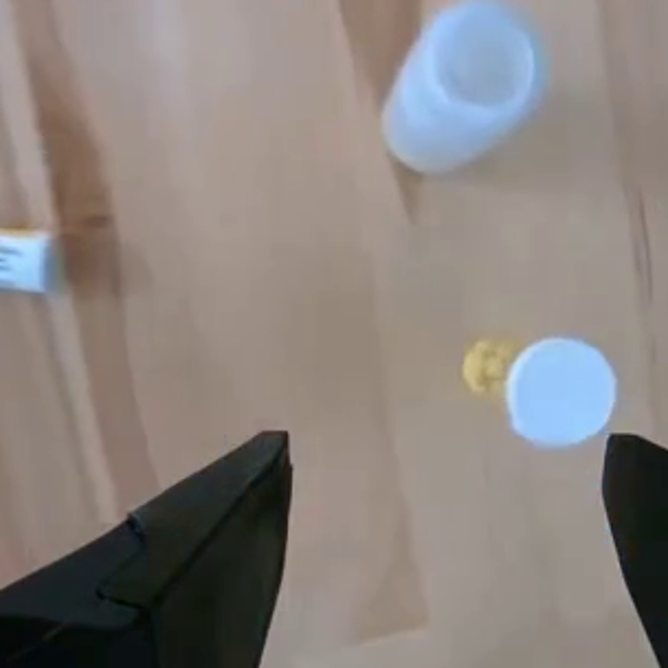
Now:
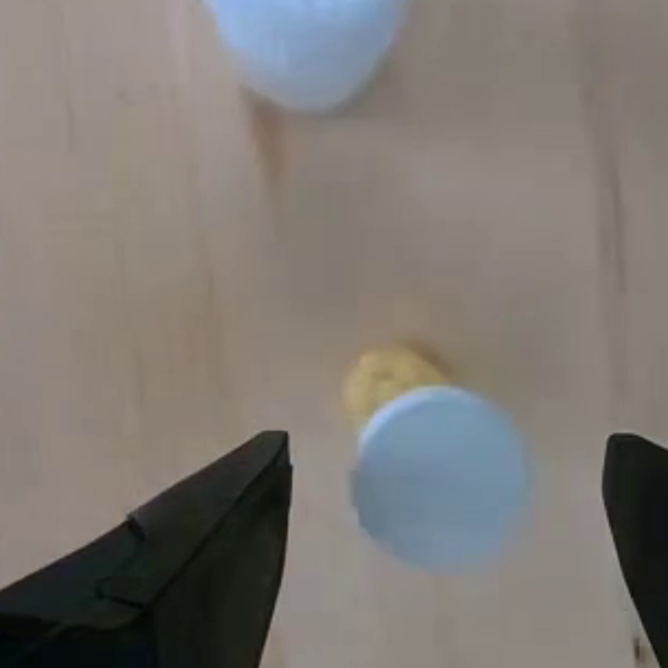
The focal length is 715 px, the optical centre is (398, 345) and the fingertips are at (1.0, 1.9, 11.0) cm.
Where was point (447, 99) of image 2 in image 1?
[528, 163]
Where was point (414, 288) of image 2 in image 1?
[507, 293]
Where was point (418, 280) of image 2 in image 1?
[510, 287]
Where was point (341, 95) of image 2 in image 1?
[461, 163]
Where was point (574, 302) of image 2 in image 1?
[616, 300]
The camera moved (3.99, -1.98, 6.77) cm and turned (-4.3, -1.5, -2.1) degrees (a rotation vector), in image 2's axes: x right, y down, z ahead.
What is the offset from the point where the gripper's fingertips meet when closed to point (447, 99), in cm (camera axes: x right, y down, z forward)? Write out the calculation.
Match in image 1: (528, 163)
Lens distortion: small
Corrected for the turn = (528, 163) rotated by (4.3, 1.5, 2.1) degrees = (558, 109)
Shift in x = 558 − 447 = 111 px
Pixels from centre = 558 − 398 = 160 px
Depth = (focal length × move right − pixels from centre × move ahead) ÷ shift = (715 × 3.99 − 160 × 6.77) ÷ 111 = (2852.85 − 1083.2) ÷ 111 = 1769.65 ÷ 111 = 15.9 cm
Right of the camera = (x − centre x) × depth ÷ focal length = (447 − 398) × 15.9 ÷ 715 = 1.1 cm
Down from the camera = (y − centre y) × depth ÷ focal length = (99 − 345) × 15.9 ÷ 715 = -5.5 cm
From the fingertips = (right, down, depth) − fingertips = (1.1, -5.5, 15.9) − (1.0, 1.9, 11.0) = (0.1, -7.4, 4.9) cm
Between the fingers? no
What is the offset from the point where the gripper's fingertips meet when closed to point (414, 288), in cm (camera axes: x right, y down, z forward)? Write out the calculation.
Match in image 1: (507, 293)
Lens distortion: small
Corrected for the turn = (507, 293) rotated by (4.3, 1.5, 2.1) degrees = (530, 243)
Shift in x = 530 − 414 = 116 px
Pixels from centre = 530 − 398 = 132 px
Depth = (focal length × move right − pixels from centre × move ahead) ÷ shift = (715 × 3.99 − 132 × 6.77) ÷ 116 = (2852.85 − 893.64) ÷ 116 = 1959.21 ÷ 116 = 16.9 cm
Right of the camera = (x − centre x) × depth ÷ focal length = (414 − 398) × 16.9 ÷ 715 = 0.4 cm
Down from the camera = (y − centre y) × depth ÷ focal length = (288 − 345) × 16.9 ÷ 715 = -1.3 cm
From the fingertips = (right, down, depth) − fingertips = (0.4, -1.3, 16.9) − (1.0, 1.9, 11.0) = (-0.6, -3.2, 5.9) cm
Between the fingers? no
